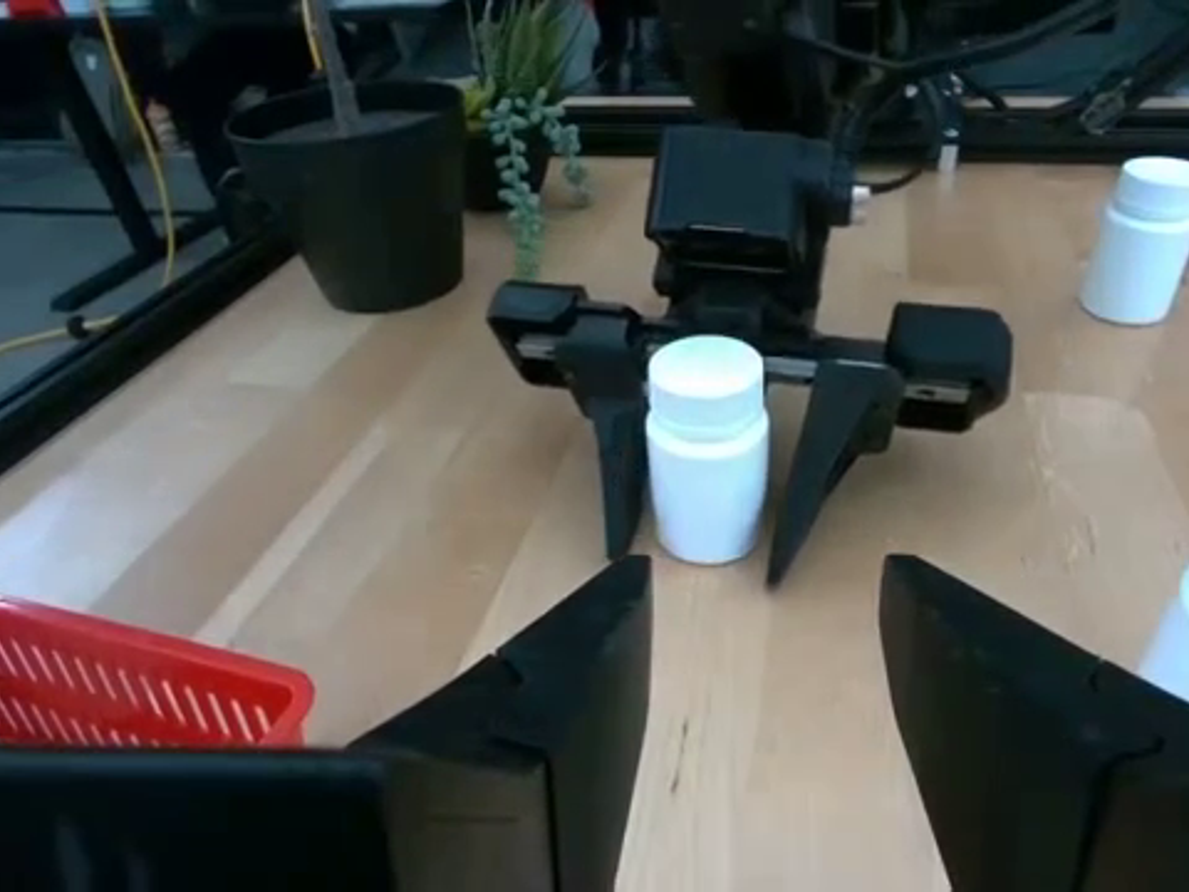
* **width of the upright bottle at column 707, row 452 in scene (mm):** 39
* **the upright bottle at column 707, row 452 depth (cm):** 24.8
